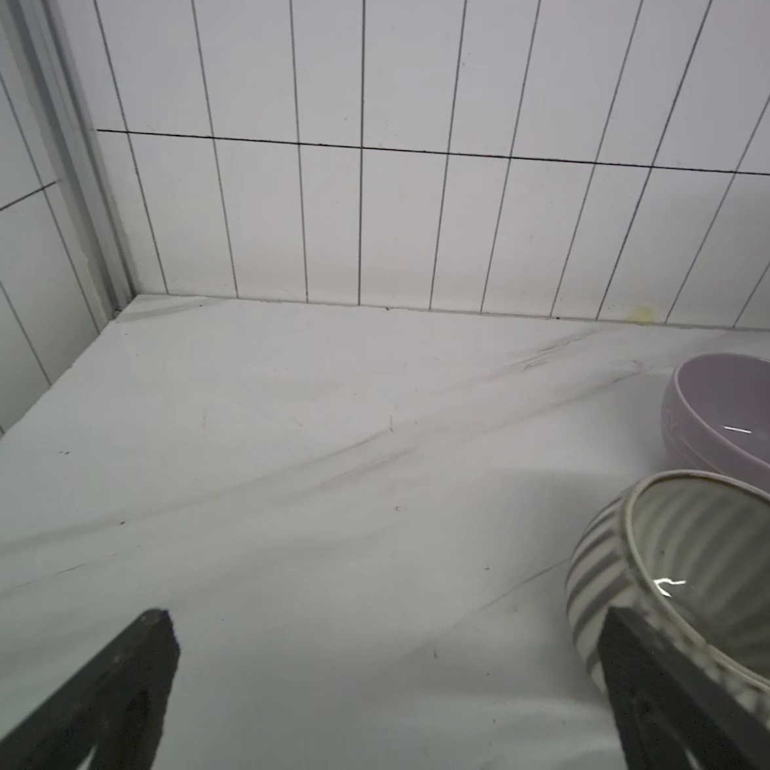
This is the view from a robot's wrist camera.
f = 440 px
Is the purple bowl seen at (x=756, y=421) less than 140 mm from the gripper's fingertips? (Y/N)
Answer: N
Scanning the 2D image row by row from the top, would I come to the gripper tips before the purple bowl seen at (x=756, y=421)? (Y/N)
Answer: N
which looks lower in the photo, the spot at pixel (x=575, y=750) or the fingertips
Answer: the spot at pixel (x=575, y=750)
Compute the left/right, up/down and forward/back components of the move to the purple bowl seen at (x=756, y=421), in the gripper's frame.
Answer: right by 251 mm, down by 68 mm, forward by 188 mm
